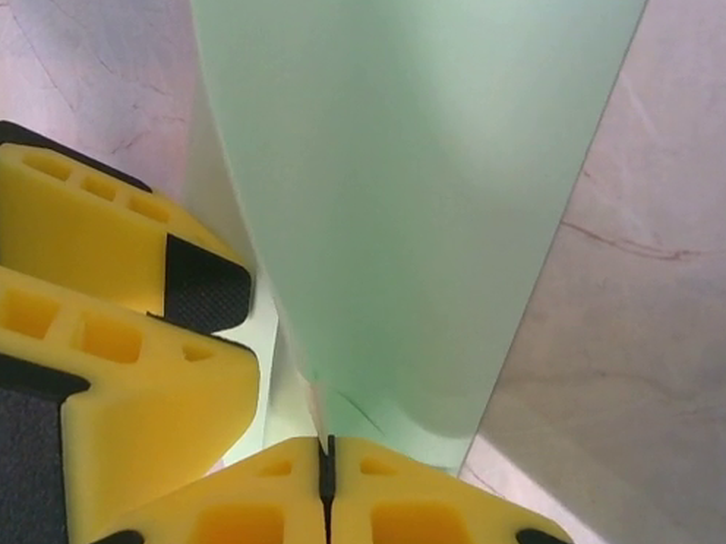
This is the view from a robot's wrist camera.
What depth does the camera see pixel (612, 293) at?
It's about 8.5cm away.
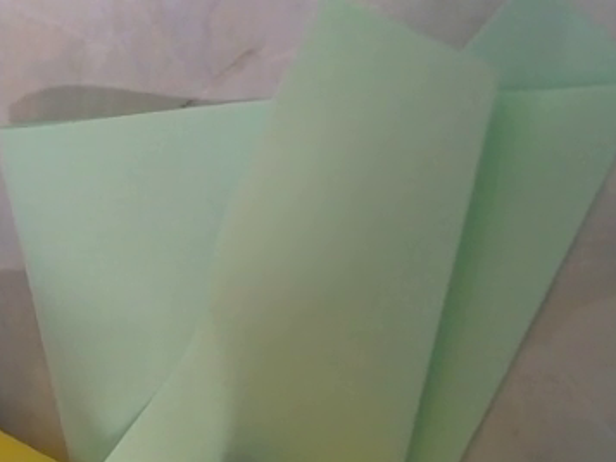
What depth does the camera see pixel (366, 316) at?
It's about 7.0cm away.
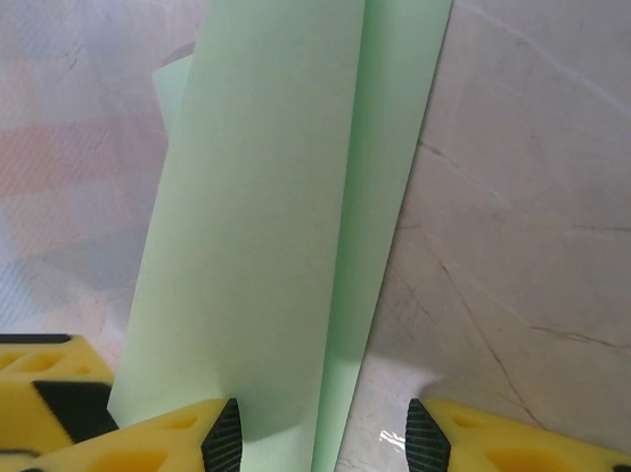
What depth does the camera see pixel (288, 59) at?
It's about 8.1cm away.
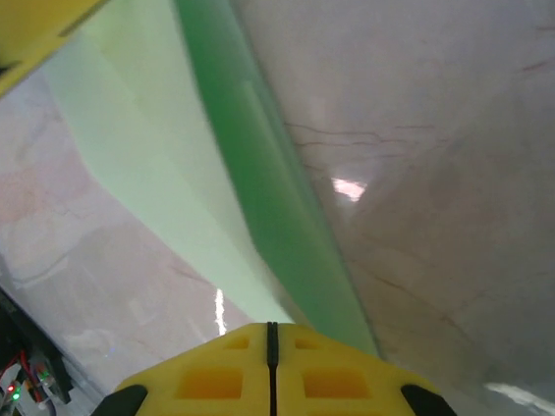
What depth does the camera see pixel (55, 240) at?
It's about 20.9cm away.
